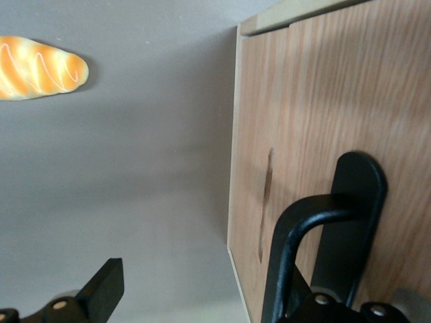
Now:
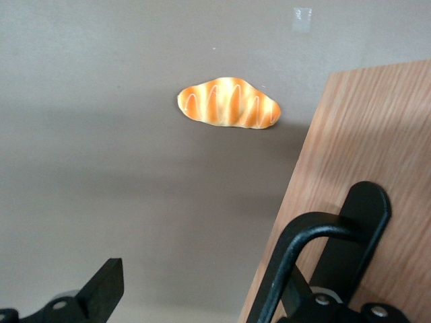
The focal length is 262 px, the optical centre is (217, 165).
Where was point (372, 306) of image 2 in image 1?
on the gripper
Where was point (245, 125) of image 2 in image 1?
[45, 92]
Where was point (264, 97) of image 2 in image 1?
[53, 53]
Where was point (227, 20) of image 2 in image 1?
out of view
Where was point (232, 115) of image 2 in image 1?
[16, 83]
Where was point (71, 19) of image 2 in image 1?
out of view
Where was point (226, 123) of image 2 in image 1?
[21, 95]
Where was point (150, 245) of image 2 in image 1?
[20, 244]
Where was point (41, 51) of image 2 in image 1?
out of view
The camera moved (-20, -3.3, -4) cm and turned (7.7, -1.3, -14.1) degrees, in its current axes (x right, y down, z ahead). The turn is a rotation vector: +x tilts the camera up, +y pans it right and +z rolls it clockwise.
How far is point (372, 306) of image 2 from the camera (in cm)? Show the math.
Same point in image 1: it moves with the camera, so can't triangulate
Estimated depth ≈ 9.7 cm
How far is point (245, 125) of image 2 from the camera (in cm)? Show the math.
Same point in image 1: (45, 92)
Lens distortion: small
With the camera's turn undone = (45, 92) rotated by (-7.7, 1.3, 14.1) degrees = (77, 93)
Parallax in x = 77 - 245 = -168 px
Pixels from centre = 77 - 217 = -140 px
Depth = (focal length · move right - pixels from centre · move ahead) / parallax = (262 · (-20) - (-140) · (-4)) / (-168) = (-5240 - 560) / (-168) = -5800 / (-168) = 34.5 cm
